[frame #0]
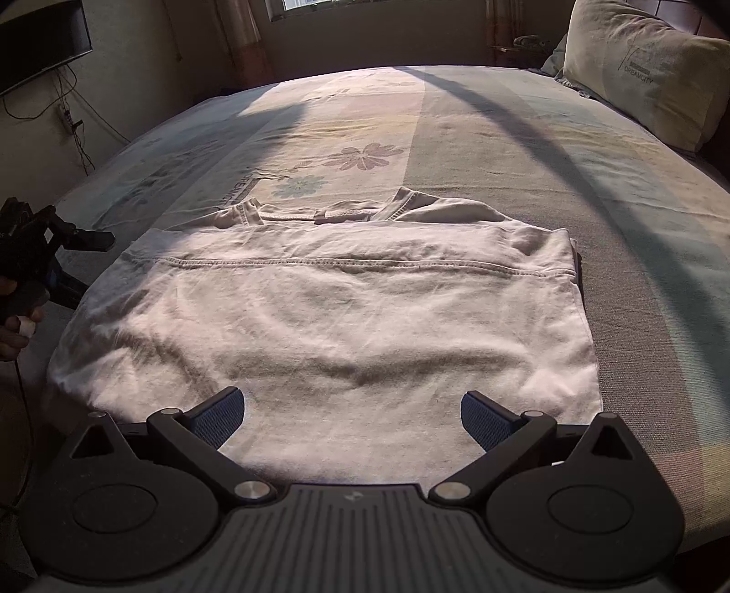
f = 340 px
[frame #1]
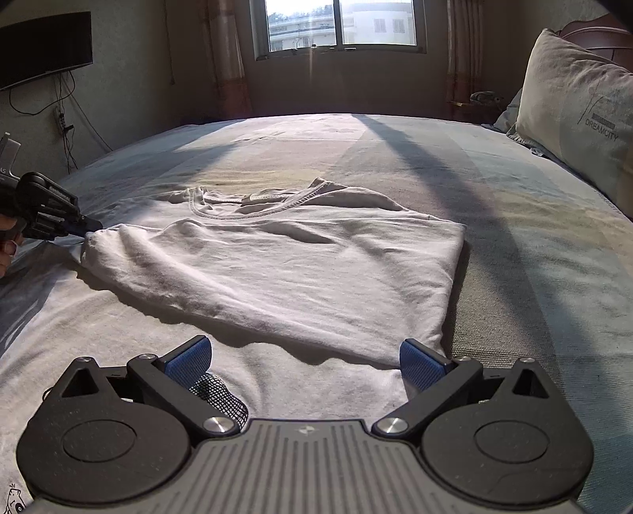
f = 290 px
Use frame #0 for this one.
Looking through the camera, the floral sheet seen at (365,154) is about 18.0 inches away.
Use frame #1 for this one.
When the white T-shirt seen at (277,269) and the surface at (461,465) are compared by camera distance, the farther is the white T-shirt seen at (277,269).
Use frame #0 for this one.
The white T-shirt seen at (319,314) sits 9.5 inches from the camera.
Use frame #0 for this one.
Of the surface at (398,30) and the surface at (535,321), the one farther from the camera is the surface at (398,30).
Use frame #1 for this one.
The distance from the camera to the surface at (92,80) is 51.2 inches.
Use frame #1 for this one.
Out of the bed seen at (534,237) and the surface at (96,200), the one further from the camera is the surface at (96,200).
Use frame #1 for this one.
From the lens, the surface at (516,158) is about 20.5 inches away.
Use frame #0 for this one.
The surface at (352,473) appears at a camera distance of 6.4 inches.
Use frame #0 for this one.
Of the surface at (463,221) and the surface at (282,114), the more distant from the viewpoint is the surface at (282,114).
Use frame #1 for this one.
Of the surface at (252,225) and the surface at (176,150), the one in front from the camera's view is the surface at (252,225).
